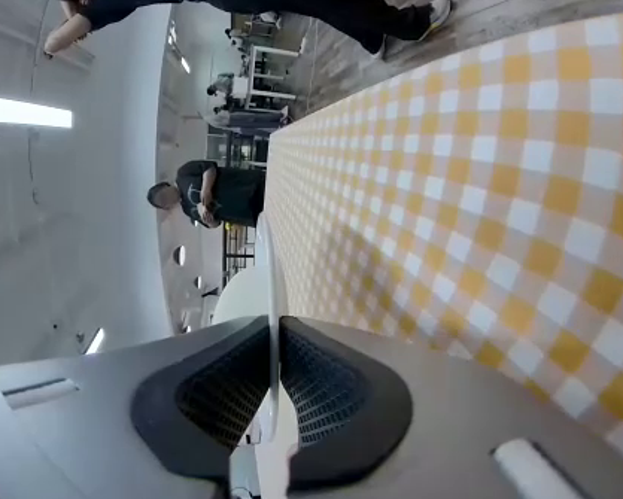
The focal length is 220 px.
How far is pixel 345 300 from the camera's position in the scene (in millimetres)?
196

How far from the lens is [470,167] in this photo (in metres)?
0.08

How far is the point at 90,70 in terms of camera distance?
171.8 cm

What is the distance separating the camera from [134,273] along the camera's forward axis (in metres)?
3.43

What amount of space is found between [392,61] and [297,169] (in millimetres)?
1264

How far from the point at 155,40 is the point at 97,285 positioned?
175.56 inches

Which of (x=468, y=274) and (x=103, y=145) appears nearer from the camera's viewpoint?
(x=468, y=274)

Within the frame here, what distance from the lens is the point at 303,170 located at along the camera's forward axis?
32.2cm

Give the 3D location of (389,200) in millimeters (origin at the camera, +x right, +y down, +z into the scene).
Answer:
(49, -29, 136)

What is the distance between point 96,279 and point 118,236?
3.581ft

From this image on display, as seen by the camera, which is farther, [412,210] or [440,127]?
[412,210]

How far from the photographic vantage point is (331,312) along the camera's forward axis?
0.730 feet

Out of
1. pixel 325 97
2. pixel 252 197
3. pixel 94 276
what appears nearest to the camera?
pixel 252 197

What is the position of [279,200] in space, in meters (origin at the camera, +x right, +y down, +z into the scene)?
(-0.072, -0.110, 0.497)

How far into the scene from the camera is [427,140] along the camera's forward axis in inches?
4.03

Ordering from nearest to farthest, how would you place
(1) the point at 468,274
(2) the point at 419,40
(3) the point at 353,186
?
1. (1) the point at 468,274
2. (3) the point at 353,186
3. (2) the point at 419,40

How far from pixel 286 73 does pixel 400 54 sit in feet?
9.53

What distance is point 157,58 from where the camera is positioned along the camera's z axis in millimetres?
2110

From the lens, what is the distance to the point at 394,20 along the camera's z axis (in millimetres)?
654

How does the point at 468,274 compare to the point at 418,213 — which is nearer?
the point at 468,274

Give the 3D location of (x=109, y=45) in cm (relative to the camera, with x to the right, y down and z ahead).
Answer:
(-303.6, -297.1, 168.7)

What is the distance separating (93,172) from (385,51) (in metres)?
4.17

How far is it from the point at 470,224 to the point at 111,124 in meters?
4.21
